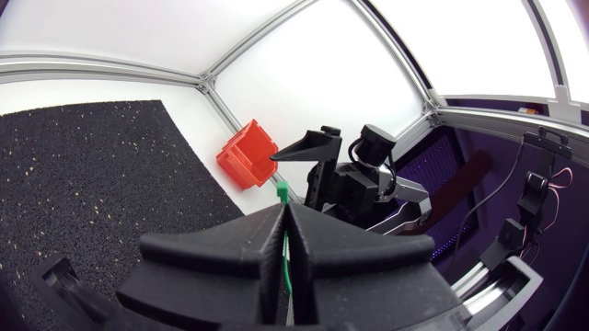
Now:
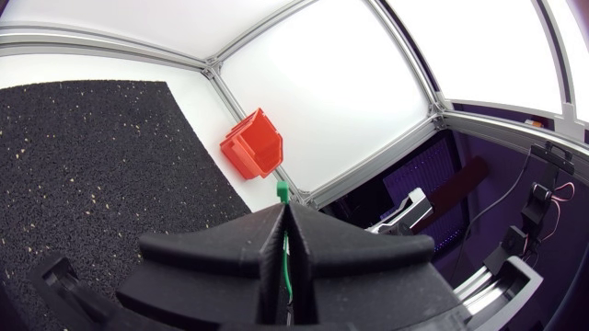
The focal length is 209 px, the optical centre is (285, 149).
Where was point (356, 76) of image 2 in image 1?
[347, 81]
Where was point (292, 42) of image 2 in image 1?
[281, 52]
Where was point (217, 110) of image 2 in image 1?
[213, 124]
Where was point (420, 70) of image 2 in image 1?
[411, 69]
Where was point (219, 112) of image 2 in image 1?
[215, 126]
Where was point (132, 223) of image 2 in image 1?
[131, 232]
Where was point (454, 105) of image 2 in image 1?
[447, 101]
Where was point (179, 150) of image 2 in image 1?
[175, 164]
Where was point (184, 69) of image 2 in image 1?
[179, 86]
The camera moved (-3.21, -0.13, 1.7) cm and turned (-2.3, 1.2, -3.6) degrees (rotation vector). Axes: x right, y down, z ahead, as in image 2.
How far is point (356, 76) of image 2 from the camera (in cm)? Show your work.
In image 1: (347, 81)
Lens distortion: too large to triangulate
Depth by eye ≈ 76.4 cm
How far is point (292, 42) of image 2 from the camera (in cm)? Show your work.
In image 1: (281, 52)
Lens distortion: too large to triangulate
Depth by eye ≈ 75.6 cm
